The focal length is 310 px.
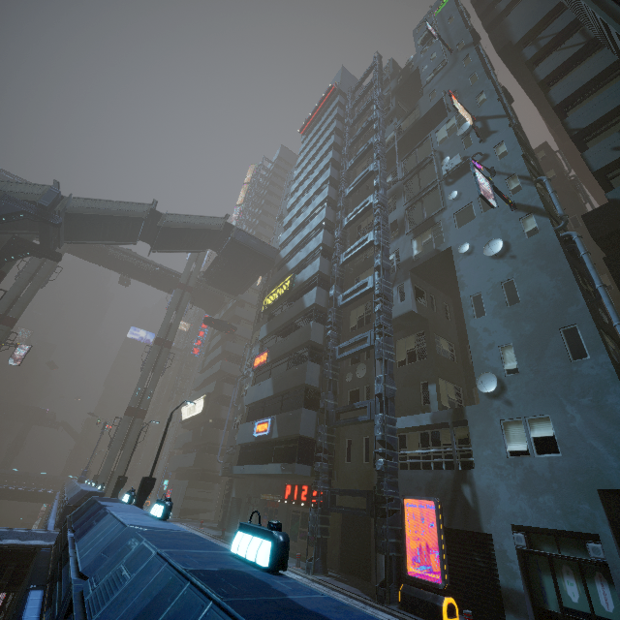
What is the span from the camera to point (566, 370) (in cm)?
1098

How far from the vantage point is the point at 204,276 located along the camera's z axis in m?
41.4

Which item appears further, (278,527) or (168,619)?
(278,527)

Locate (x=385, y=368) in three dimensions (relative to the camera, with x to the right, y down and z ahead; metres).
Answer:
(3.84, 3.00, 15.88)

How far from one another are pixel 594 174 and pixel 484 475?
1441 cm

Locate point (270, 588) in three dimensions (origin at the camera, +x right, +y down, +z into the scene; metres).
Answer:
(-0.40, 2.85, 3.17)

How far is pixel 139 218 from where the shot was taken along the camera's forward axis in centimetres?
2838

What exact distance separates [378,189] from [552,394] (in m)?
18.0

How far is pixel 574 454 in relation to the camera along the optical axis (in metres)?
9.92

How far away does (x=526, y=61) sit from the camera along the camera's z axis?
811 inches

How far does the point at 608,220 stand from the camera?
42.8 ft

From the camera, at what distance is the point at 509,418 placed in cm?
1189

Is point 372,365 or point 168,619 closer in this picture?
point 168,619

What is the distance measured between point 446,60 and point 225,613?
34.7 m

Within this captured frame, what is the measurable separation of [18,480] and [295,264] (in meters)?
95.3

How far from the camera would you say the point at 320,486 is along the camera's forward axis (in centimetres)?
1588

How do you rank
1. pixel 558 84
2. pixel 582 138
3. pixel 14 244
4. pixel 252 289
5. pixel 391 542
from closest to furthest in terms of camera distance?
pixel 391 542, pixel 582 138, pixel 558 84, pixel 14 244, pixel 252 289

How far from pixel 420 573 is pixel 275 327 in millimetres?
18377

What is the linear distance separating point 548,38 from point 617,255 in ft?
56.2

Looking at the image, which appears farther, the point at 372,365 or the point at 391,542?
the point at 372,365

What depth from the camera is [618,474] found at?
8984mm

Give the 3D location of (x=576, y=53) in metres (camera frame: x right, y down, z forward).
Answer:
(15.25, -14.65, 17.72)

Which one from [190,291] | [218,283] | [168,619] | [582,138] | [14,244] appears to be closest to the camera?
[168,619]
